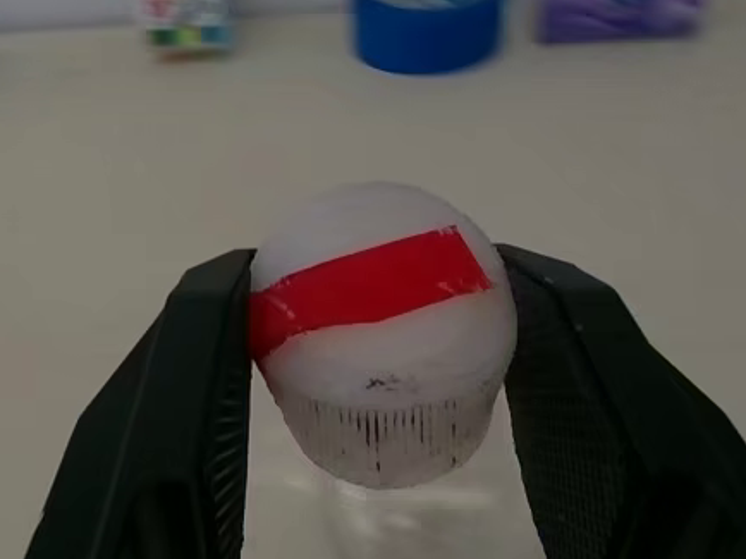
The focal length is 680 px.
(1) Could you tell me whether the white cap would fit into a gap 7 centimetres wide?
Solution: yes
